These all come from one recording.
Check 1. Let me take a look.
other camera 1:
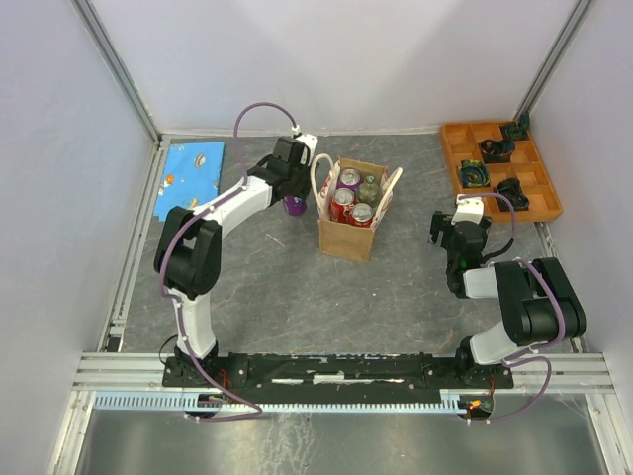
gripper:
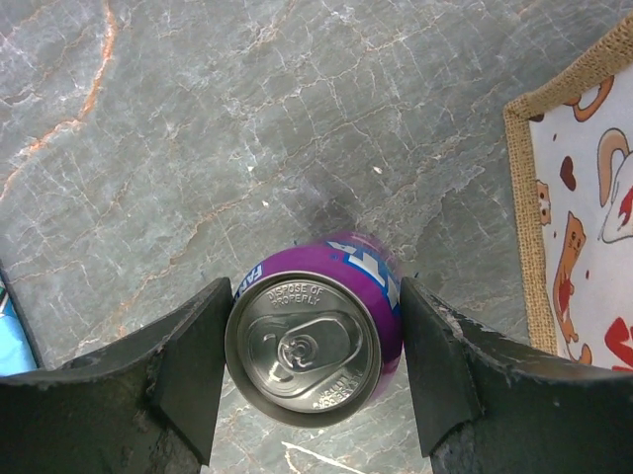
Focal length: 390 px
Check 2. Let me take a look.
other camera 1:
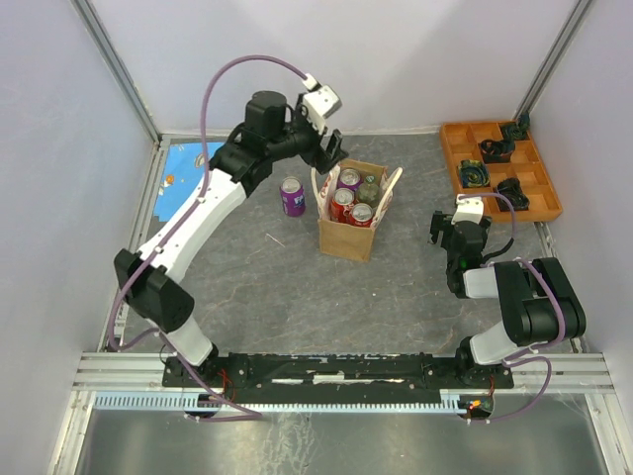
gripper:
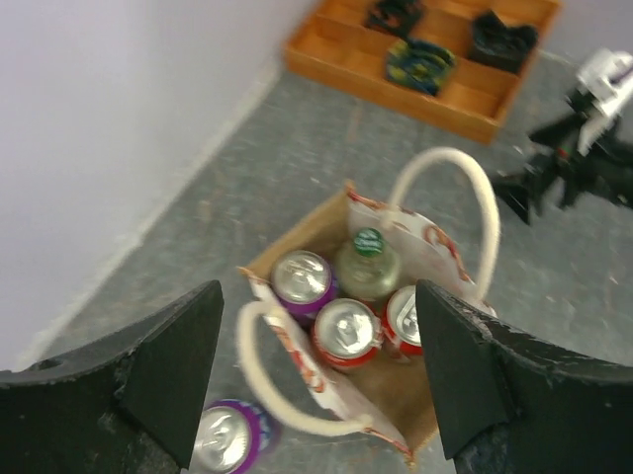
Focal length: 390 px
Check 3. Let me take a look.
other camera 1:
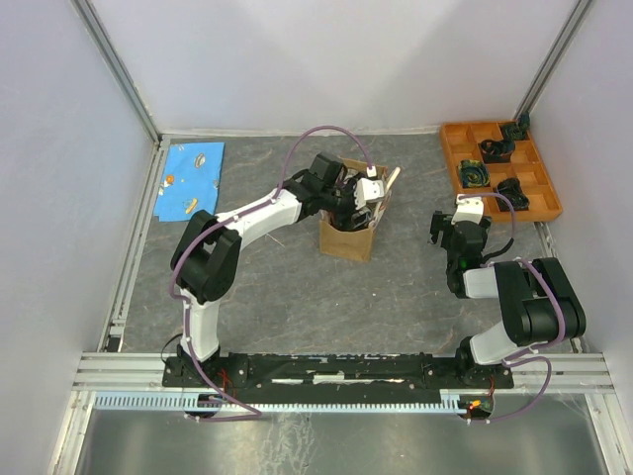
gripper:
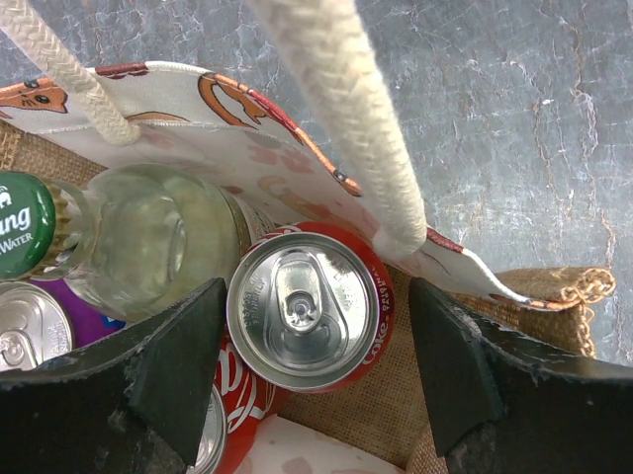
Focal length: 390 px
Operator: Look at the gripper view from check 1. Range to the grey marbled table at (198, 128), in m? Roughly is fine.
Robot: The camera is 0.25 m from the grey marbled table at (198, 128).
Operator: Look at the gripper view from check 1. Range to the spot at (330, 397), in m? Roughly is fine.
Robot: It's roughly 0.13 m from the lens.
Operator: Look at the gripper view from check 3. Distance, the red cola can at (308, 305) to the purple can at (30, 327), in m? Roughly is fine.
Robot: Roughly 0.11 m in a straight line.
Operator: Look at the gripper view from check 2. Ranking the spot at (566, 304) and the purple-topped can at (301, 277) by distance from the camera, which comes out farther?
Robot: The spot at (566, 304).
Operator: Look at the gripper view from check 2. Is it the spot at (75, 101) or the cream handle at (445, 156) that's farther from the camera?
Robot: The spot at (75, 101) is deeper.
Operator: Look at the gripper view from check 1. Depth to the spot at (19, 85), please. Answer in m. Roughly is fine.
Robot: Roughly 0.27 m.
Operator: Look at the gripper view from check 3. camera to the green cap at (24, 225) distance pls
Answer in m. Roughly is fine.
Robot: It's about 0.09 m away.
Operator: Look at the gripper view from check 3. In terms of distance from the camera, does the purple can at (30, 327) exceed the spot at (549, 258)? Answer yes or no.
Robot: No
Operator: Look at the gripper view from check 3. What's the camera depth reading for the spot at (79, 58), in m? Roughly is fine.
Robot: That's 0.29 m.
